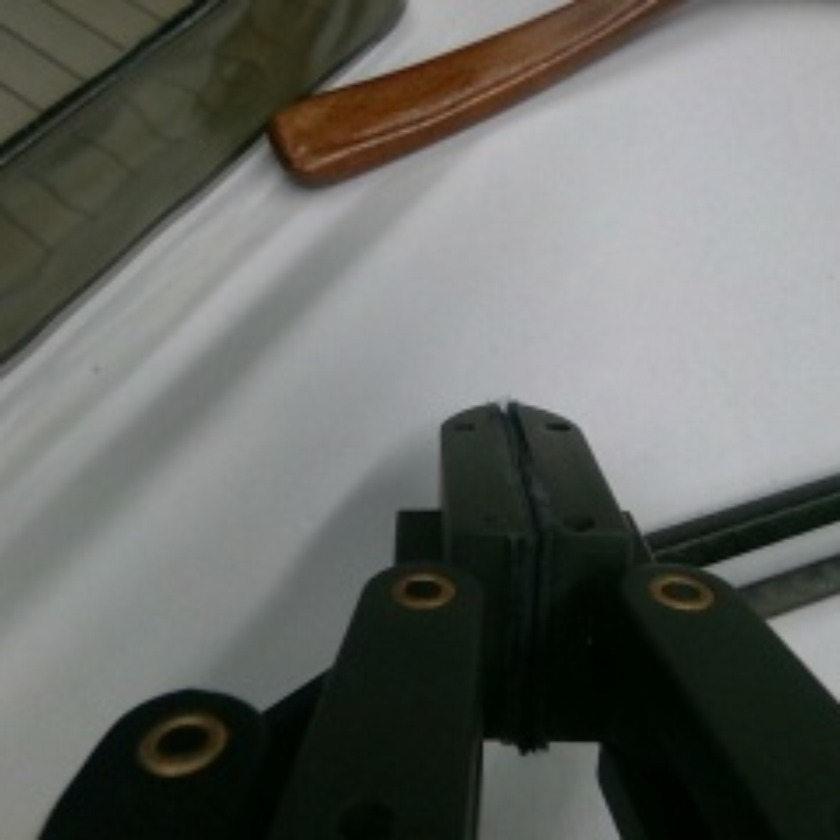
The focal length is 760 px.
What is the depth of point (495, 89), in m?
0.146
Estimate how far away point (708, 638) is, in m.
0.064
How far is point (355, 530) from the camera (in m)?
0.120
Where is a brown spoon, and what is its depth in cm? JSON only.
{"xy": [341, 131], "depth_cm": 14.0}
